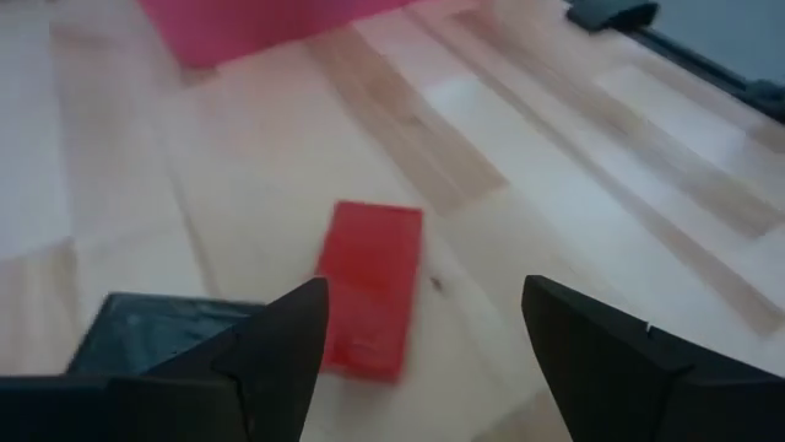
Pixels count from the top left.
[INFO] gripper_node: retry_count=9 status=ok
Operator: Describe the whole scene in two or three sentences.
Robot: A red rectangular block lies on a pale wooden surface made of planks in different tones, with black gripper fingers at the bottom of the view. A dark, flat-looking object is partly hidden behind the left finger. A bright pink object is cut off at the top edge, and something grey with black edging is in the top right corner.
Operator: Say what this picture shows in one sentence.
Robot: A gripper's two black fingers reach over a light wooden surface with a red rectangular block lying between them.
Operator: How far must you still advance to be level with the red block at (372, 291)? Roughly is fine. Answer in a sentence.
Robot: Only counting the approach direction, the red block at (372, 291) is forward of the fingertip plane by 2 centimeters.
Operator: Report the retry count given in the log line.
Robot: The retry count is 9.
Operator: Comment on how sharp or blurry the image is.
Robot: The image is soft and somewhat blurry.
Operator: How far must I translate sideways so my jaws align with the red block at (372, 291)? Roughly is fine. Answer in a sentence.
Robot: The side-to-side move that centers the gripper on the red block at (372, 291) is 2 centimeters left.
